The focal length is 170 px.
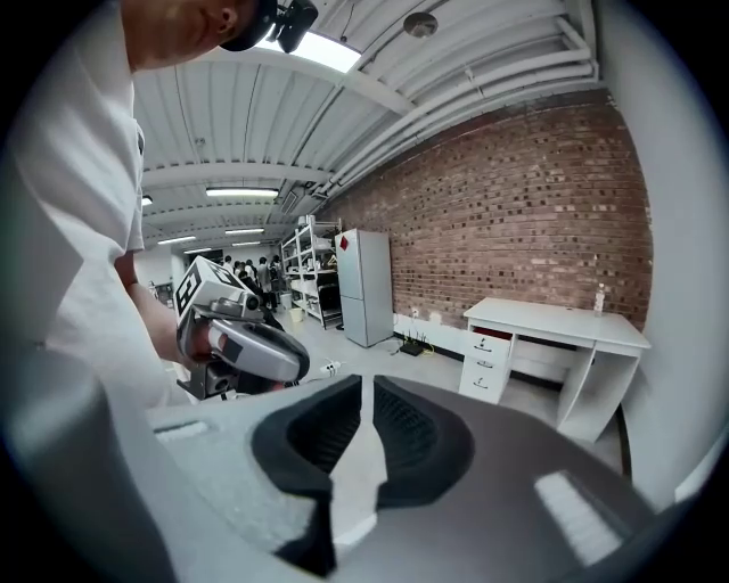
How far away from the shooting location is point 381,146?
5.670 ft

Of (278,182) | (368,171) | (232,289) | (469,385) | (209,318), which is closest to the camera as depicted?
(209,318)

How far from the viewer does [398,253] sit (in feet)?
7.418

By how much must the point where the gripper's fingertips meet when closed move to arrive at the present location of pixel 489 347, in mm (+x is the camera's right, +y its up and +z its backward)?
(746, -309, -780)

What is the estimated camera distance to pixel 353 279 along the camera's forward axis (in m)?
2.111

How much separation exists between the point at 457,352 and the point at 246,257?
6.349m

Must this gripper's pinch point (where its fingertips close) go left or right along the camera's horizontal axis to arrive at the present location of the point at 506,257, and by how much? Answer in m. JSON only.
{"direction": "right", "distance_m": 1.200}

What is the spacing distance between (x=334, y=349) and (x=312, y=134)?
2920 mm

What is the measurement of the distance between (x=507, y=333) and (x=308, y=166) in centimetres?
355.4

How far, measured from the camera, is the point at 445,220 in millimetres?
1634

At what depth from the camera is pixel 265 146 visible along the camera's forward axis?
176.5 cm

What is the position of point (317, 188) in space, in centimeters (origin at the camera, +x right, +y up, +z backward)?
(-97.0, 192.4, -294.8)

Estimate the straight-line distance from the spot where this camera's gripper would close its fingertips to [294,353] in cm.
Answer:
6.7

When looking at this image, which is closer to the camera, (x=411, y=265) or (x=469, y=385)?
(x=469, y=385)

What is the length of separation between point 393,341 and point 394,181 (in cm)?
219.5

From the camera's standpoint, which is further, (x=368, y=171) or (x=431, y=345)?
(x=368, y=171)

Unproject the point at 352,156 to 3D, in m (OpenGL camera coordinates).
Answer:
(-0.253, 2.185, -2.419)

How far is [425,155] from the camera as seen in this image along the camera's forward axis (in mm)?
1628

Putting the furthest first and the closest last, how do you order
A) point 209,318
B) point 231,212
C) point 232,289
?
point 231,212, point 232,289, point 209,318

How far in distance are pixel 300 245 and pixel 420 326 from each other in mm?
3008

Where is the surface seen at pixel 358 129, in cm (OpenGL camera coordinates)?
(-12.5, 208.4, -175.9)

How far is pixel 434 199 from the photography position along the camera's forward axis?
1.686 meters

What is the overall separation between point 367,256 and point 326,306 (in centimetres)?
138.8

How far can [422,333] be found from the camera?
2.099m

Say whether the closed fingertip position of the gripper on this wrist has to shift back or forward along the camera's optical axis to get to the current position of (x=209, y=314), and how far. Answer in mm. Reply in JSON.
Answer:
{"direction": "forward", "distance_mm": 27}

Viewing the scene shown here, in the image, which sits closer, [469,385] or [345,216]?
[469,385]

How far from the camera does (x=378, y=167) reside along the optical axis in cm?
223.1
